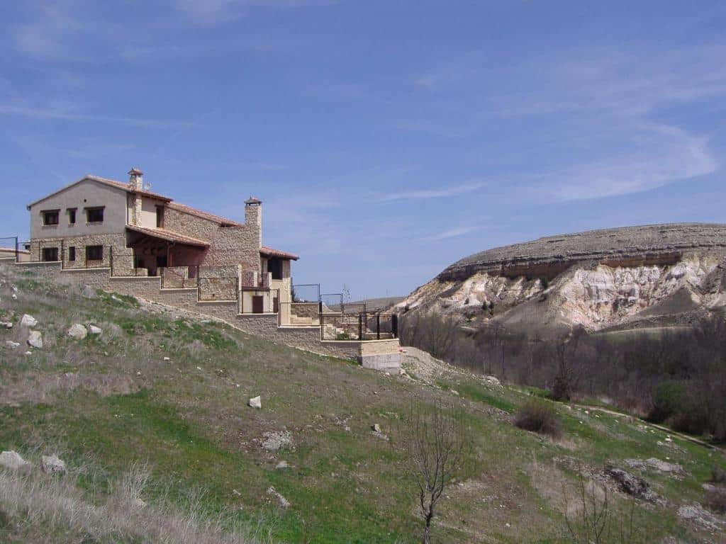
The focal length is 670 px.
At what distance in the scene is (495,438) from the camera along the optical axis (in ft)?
65.8

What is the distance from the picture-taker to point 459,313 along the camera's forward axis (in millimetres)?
71438

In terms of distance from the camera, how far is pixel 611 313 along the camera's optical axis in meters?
63.9

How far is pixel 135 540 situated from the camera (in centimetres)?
701

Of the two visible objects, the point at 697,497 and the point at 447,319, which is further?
the point at 447,319

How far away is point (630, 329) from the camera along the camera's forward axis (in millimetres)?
56969

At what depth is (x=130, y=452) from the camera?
38.8 ft

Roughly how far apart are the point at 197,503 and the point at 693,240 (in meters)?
66.9

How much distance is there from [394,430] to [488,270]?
2440 inches

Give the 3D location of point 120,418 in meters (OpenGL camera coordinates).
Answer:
(-4.84, -2.92, -13.27)

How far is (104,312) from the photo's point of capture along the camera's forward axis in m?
21.1

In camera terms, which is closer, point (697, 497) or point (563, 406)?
point (697, 497)

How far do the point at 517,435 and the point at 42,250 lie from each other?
21.3 meters

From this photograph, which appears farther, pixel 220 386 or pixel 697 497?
pixel 697 497

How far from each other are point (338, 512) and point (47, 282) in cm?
1618

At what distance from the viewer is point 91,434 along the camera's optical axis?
39.8 feet

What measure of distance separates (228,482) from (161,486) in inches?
57.3

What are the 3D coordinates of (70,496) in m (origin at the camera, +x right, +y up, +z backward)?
(-3.54, -2.72, -8.06)

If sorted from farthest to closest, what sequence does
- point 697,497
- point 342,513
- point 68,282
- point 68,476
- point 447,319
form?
point 447,319, point 68,282, point 697,497, point 342,513, point 68,476

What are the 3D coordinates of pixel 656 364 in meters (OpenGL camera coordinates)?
(19.56, -6.17, -44.44)

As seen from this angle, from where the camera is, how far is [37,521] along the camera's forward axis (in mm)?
6684

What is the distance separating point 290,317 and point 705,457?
1723 centimetres

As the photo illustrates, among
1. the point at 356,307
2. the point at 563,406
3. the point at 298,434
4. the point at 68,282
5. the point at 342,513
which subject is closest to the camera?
the point at 342,513
